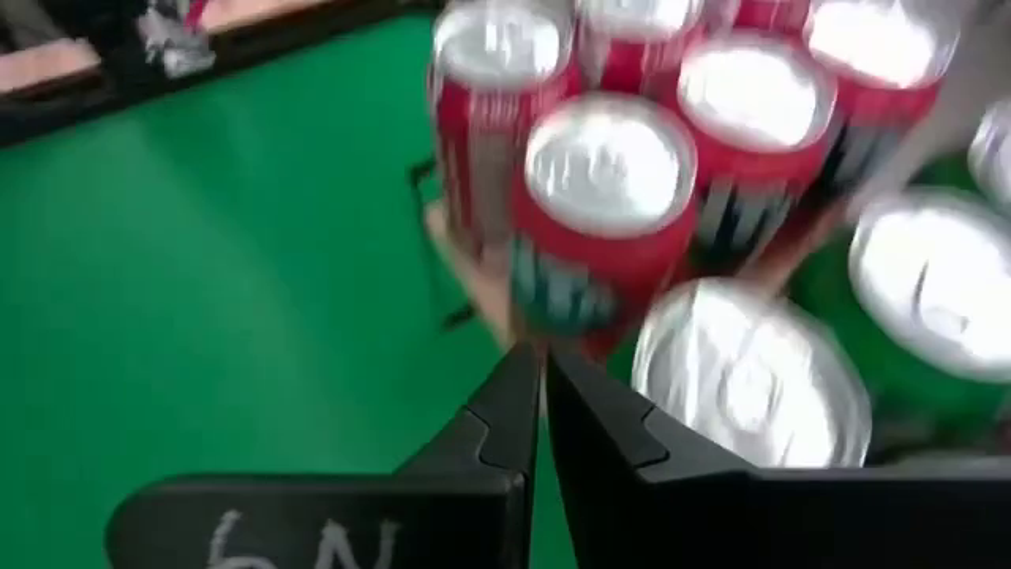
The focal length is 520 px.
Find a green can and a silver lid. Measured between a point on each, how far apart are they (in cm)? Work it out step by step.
Green can: at (904, 283), depth ≈ 13.6 cm
Silver lid: at (608, 166), depth ≈ 16.2 cm
Difference in the image plane ≈ 8.3 cm
Depth difference = 16.2 - 13.6 = 2.6 cm
Straight-line distance = √(difference in the image plane² + depth difference²) = √(8.3² + 2.6²) = 8.7 cm
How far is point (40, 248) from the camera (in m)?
0.486
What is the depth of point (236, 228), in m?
0.496
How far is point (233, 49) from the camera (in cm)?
63.4
